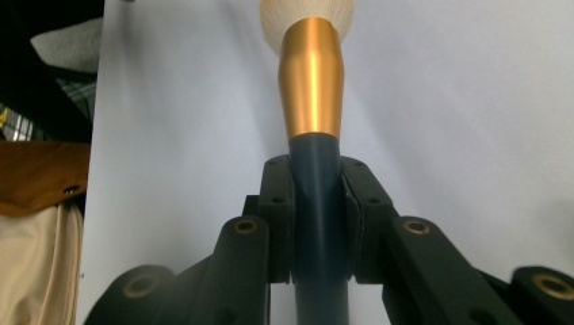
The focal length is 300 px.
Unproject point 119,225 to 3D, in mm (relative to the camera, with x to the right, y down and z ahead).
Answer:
(-112, 43, 197)

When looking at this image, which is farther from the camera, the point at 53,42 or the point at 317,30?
the point at 53,42

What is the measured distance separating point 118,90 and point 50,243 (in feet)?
0.468

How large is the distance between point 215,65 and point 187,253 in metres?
0.158

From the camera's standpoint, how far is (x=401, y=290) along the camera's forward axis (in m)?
0.059

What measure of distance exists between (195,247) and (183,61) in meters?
0.168

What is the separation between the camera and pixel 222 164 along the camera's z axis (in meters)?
0.207

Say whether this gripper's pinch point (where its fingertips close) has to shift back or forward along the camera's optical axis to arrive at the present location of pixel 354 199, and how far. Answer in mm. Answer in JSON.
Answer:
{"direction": "back", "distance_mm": 37}

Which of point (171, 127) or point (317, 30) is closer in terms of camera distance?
point (317, 30)

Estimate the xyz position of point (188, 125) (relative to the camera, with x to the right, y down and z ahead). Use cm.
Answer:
(-7.6, -2.8, 22.9)

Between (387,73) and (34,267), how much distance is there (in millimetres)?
312

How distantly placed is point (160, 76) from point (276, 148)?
0.135 metres

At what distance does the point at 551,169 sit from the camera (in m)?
0.169

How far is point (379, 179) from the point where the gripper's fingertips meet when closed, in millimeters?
87

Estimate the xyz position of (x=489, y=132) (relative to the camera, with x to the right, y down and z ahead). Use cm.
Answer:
(12.9, -1.9, 18.6)

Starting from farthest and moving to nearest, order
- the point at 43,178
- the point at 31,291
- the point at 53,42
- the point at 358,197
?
the point at 53,42
the point at 43,178
the point at 31,291
the point at 358,197

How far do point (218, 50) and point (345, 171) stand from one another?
21.8 centimetres

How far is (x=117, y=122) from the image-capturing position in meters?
0.242

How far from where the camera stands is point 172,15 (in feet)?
0.977

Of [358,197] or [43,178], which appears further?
[43,178]

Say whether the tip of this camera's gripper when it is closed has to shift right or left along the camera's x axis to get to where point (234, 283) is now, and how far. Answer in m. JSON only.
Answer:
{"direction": "left", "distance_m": 0.018}

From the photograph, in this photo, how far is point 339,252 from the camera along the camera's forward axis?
0.257ft

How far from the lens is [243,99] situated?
0.232m

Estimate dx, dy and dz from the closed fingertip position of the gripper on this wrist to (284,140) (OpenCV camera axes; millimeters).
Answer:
(-10, -22, 96)

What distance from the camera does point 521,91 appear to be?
0.641ft

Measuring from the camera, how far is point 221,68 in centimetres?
25.2

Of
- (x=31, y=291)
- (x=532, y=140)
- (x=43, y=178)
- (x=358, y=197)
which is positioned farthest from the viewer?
(x=43, y=178)
